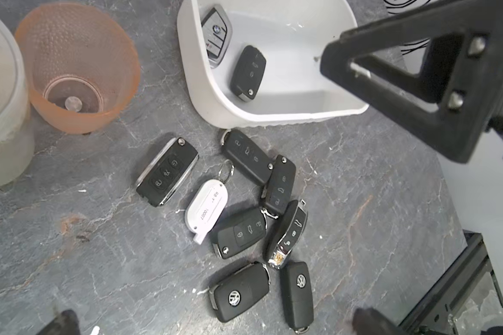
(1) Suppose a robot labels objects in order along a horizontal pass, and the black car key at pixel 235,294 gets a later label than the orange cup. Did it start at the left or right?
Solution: left
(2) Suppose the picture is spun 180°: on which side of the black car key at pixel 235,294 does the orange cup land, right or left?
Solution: right
